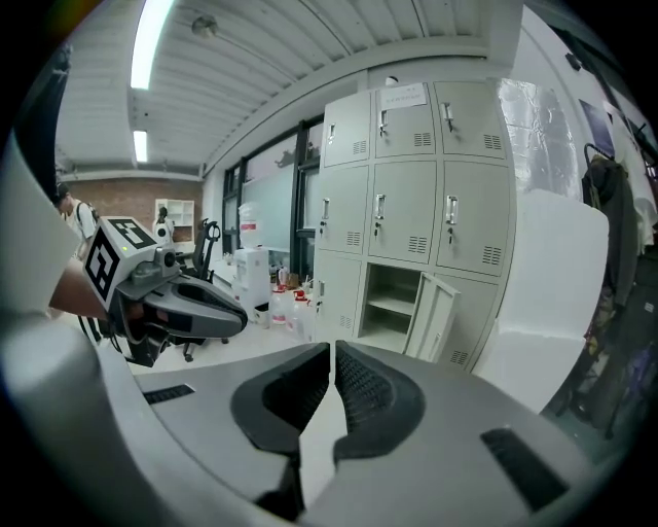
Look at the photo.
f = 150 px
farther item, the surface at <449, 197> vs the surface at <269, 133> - the surface at <269, 133>
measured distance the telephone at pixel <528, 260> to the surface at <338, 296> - can't see any telephone
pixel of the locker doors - <402, 223>
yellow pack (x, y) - yellow pack not found
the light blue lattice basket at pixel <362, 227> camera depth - not in this picture
